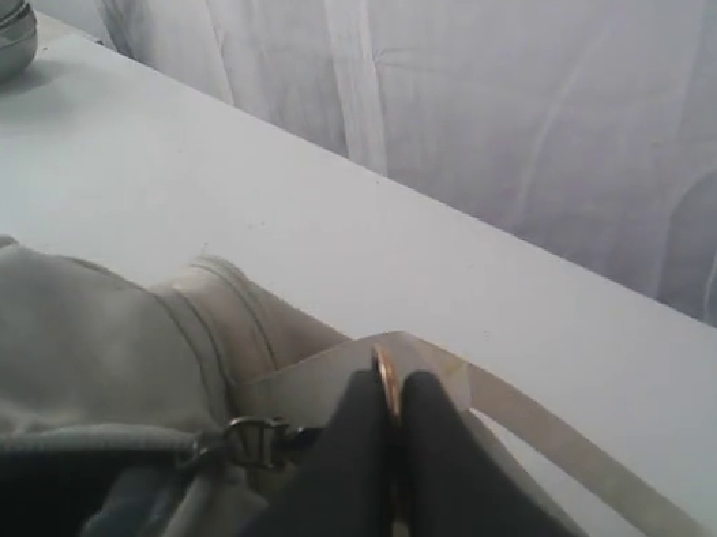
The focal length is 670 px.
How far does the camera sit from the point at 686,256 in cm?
48.0

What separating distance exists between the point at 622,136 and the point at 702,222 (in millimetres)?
80

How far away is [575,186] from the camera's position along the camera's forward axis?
1.704 feet

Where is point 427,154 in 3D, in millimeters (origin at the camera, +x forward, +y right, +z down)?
(636, 66, -109)

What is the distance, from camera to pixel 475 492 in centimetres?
7.9

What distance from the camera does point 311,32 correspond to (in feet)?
2.199

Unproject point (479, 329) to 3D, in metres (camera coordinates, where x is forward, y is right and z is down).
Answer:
(0.414, 0.075, 0.038)

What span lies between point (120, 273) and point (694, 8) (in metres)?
0.417

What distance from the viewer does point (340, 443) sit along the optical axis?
0.093 meters

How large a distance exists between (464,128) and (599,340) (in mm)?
250

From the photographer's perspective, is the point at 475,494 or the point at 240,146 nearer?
the point at 475,494

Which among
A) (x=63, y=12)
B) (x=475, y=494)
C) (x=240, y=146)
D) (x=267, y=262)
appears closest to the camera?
(x=475, y=494)

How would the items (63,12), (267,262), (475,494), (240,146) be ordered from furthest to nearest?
1. (63,12)
2. (240,146)
3. (267,262)
4. (475,494)

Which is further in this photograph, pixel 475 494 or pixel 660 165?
pixel 660 165

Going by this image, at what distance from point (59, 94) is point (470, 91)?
18.65 inches

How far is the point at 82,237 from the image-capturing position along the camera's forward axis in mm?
540

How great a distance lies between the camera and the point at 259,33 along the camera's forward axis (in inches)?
29.24

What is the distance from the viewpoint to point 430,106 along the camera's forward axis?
23.48 inches

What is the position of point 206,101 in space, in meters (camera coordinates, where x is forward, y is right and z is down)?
(0.708, -0.159, -0.175)

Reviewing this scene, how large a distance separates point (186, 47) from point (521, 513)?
0.919 m

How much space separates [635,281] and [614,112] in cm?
14.4

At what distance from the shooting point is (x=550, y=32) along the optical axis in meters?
0.461

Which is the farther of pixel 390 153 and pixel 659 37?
pixel 390 153
